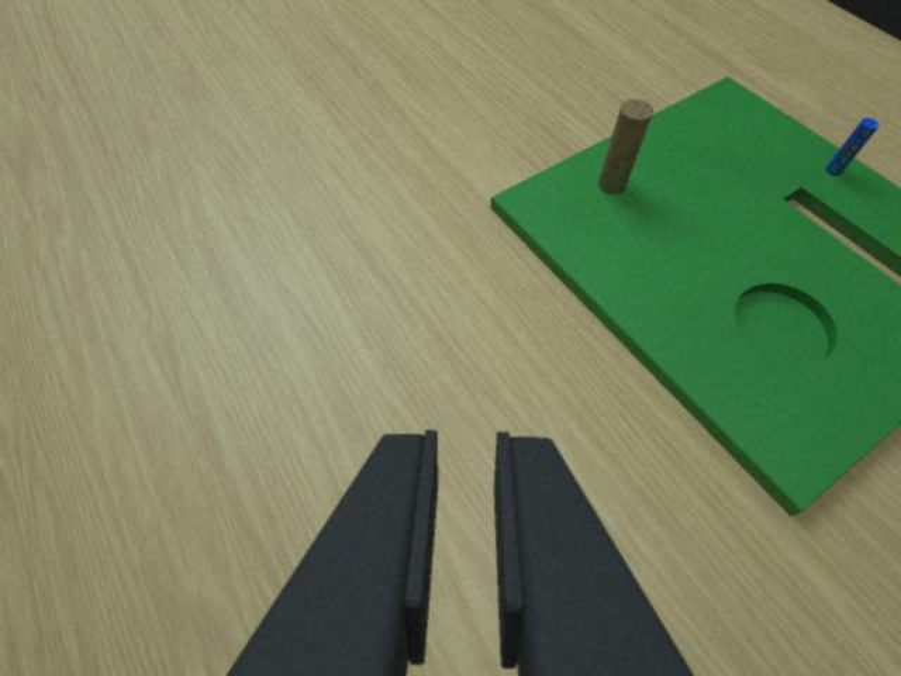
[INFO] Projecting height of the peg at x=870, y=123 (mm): 27 mm
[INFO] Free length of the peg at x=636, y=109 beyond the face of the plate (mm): 42 mm
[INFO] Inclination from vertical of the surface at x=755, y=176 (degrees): 90 degrees
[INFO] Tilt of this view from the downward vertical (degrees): 31 degrees
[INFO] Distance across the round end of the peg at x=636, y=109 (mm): 13 mm
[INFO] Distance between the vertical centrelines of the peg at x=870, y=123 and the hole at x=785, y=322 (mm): 102 mm
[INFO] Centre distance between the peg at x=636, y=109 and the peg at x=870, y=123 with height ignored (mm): 110 mm
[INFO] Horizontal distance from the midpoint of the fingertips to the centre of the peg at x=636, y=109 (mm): 187 mm
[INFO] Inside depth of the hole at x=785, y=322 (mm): 6 mm
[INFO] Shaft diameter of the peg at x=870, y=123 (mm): 8 mm
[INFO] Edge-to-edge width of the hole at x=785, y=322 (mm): 40 mm
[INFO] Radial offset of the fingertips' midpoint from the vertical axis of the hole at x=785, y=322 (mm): 163 mm
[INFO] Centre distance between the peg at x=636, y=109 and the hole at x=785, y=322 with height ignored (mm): 98 mm
